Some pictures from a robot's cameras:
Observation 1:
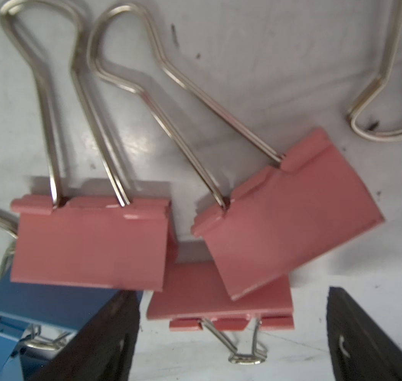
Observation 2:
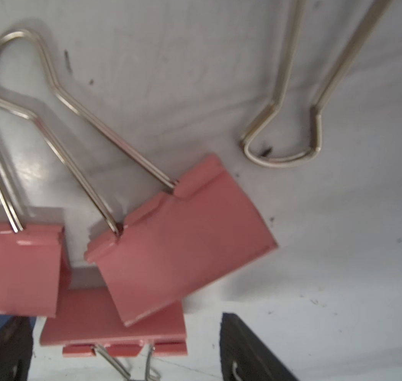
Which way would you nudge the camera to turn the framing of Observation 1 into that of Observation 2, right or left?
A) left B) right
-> B
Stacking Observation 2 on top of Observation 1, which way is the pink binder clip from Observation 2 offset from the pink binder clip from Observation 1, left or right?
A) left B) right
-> A
